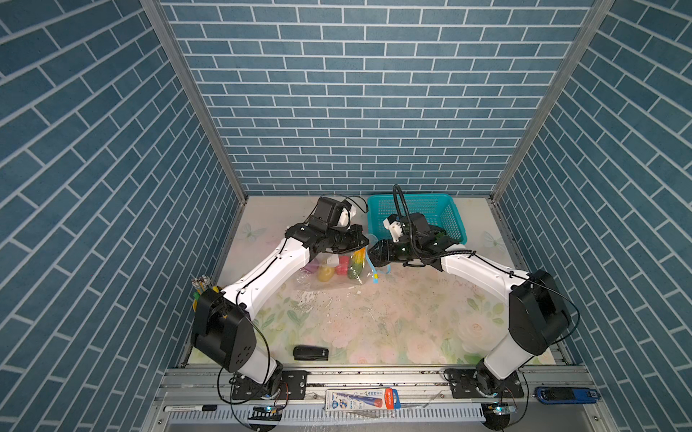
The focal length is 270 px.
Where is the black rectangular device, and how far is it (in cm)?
(304, 352), 77.6 cm
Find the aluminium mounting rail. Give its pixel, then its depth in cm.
(424, 404), 72.5 cm
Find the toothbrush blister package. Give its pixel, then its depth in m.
(347, 399), 0.722 m
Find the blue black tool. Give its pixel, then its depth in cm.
(544, 394), 73.0 cm
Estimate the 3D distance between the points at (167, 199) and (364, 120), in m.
0.686
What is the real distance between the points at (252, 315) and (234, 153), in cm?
83.8
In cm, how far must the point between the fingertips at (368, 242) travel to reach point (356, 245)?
11.1
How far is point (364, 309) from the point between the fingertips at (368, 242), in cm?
25.2
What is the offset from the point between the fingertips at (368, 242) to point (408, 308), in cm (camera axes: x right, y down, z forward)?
14.1, 23.5, 9.8
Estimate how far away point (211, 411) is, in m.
0.715
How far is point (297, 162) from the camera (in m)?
1.120
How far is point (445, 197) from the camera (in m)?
1.093
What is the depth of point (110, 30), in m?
0.600
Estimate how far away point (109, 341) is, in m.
0.597
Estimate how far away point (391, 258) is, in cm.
77.8
